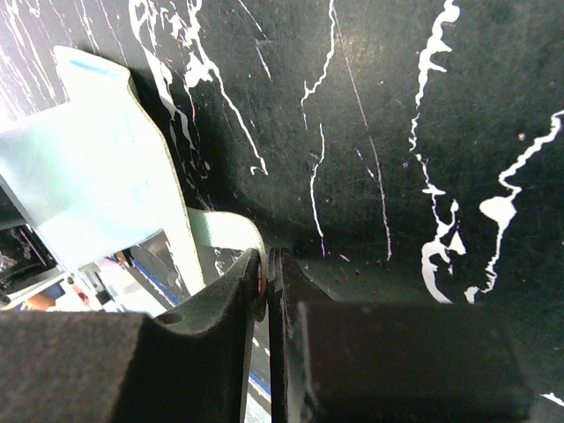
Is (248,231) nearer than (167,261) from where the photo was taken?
Yes

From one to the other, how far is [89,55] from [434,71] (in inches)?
7.79

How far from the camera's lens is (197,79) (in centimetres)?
13.4

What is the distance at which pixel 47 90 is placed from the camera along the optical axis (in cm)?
30.3

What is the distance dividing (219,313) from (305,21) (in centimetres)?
7.5

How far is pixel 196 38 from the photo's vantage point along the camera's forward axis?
122 mm

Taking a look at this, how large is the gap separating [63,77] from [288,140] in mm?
197

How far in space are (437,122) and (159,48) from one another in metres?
0.118

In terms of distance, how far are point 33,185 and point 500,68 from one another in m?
0.188

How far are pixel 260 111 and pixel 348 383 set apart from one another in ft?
0.322

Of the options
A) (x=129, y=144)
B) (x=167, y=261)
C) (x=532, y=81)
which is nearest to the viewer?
(x=532, y=81)

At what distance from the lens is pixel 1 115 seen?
1.998 feet

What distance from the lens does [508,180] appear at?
73mm

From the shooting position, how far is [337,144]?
3.98 inches

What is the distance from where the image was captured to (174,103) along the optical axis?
0.512 ft

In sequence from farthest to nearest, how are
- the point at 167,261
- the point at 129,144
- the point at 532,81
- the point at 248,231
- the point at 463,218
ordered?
the point at 167,261
the point at 129,144
the point at 248,231
the point at 463,218
the point at 532,81

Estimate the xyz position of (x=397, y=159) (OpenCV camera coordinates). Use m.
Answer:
(0.030, -0.014, 0.090)

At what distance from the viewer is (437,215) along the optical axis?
9.0 cm

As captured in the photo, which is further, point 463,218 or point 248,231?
point 248,231

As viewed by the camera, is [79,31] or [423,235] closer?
[423,235]

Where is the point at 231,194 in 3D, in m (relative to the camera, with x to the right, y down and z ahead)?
(-0.024, -0.010, 0.162)

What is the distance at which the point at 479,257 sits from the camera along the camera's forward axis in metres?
0.087

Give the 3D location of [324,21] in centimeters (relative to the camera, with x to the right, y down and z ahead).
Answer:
(1.0, -4.7, 8.4)
